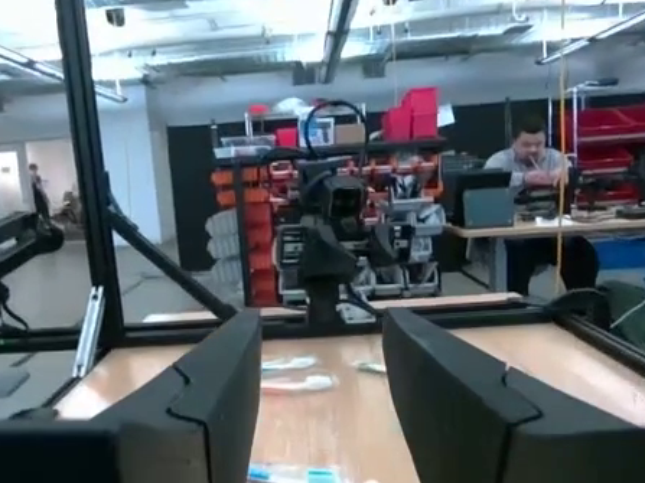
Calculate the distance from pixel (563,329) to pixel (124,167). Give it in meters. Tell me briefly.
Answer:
Roughly 5.07 m.
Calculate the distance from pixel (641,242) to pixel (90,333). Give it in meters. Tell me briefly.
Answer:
Roughly 3.83 m.
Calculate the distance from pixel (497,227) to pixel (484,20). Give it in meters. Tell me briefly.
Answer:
Roughly 3.19 m.
